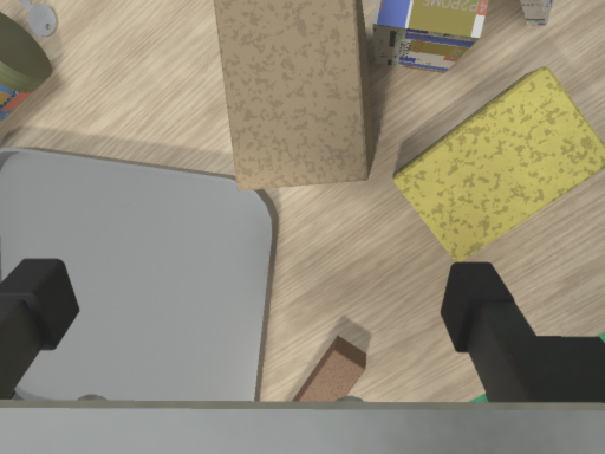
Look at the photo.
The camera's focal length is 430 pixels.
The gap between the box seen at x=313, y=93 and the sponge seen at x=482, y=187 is 1.6 centimeters.
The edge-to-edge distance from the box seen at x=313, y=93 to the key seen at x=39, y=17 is 17.6 centimeters.
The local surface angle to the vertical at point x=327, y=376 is 90°.
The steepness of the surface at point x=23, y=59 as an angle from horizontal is 90°.
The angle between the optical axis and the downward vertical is 15°.
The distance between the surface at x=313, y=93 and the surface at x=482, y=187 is 15.9 centimeters.
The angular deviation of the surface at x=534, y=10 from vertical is 0°.
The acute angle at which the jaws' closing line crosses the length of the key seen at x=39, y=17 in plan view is 27°.
